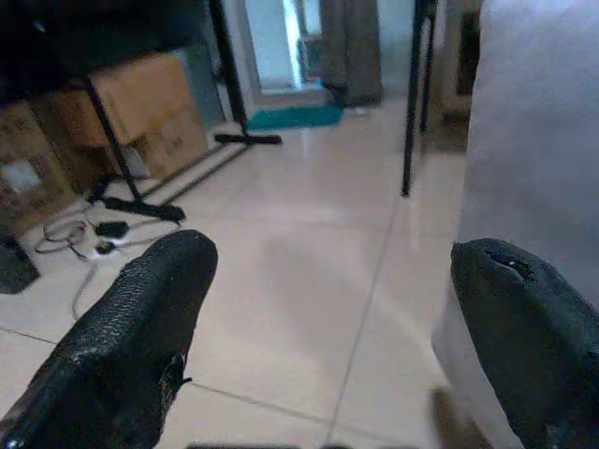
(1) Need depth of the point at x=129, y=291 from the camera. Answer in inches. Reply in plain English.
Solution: Approximately 2.6 in.
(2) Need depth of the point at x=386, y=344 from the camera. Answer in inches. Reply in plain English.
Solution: Approximately 28.3 in.
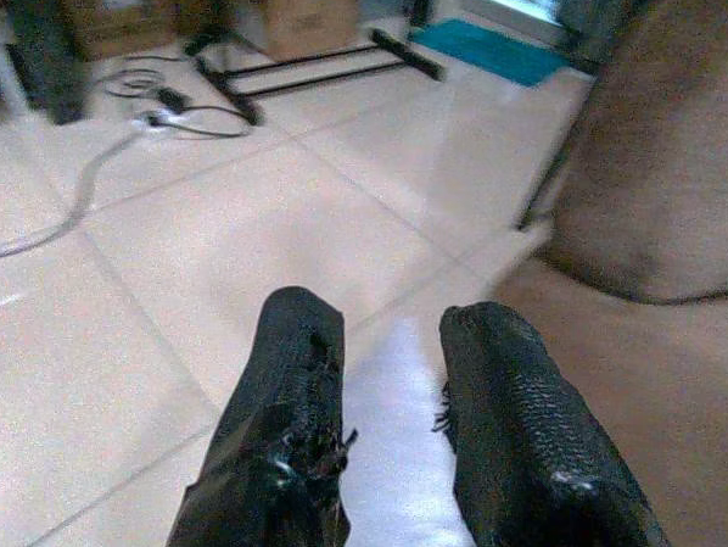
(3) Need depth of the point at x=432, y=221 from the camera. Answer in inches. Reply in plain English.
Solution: Approximately 41.1 in.
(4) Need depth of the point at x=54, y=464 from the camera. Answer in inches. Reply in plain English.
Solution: Approximately 25.7 in.
